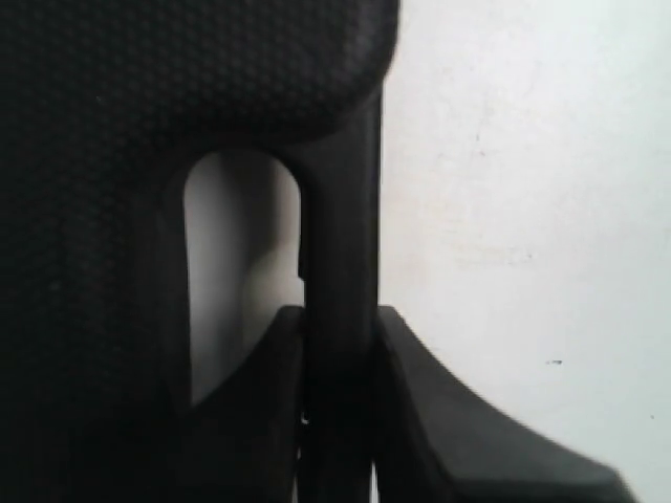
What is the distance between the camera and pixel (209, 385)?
approx. 13.3 centimeters
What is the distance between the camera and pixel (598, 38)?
approx. 13.1 centimeters
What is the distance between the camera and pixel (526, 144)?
approx. 13.4 centimeters
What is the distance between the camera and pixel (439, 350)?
approx. 14.3 centimeters
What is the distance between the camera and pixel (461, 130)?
approx. 13.0 centimeters
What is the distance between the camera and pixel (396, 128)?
approx. 12.8 centimeters
